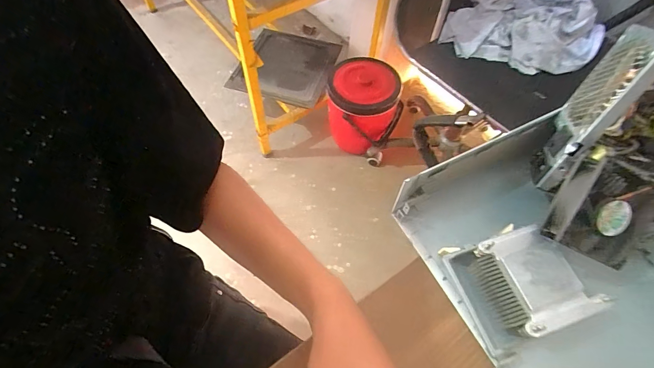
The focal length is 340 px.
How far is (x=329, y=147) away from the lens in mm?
1286

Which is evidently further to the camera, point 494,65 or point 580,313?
point 494,65

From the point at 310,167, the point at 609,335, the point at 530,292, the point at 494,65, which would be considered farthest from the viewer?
the point at 310,167

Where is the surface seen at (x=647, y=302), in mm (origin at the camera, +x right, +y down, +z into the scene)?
(313, 115, 330)

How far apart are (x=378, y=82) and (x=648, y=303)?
908 millimetres

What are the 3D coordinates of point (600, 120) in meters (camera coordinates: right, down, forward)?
(0.233, -0.054, 0.287)

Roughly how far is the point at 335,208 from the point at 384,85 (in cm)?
44.4

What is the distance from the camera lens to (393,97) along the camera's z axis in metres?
1.10

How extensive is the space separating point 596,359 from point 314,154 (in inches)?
42.90

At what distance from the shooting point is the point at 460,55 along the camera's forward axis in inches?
34.41

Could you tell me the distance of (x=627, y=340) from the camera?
311 millimetres

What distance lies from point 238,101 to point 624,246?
1.35 metres

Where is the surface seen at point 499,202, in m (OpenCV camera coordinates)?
(0.193, 0.020, 0.378)

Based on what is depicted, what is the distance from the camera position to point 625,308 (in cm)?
32.5

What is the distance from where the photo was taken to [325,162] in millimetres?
1257

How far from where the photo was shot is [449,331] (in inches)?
12.17

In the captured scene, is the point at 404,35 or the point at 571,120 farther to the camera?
the point at 404,35

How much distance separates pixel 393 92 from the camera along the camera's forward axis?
43.21 inches

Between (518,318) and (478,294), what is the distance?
3.7cm

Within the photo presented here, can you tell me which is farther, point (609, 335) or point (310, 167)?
point (310, 167)

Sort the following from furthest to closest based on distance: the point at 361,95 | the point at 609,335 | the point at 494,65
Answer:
the point at 361,95, the point at 494,65, the point at 609,335

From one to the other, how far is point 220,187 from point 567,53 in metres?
0.96

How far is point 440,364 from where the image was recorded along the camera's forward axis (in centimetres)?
29.4
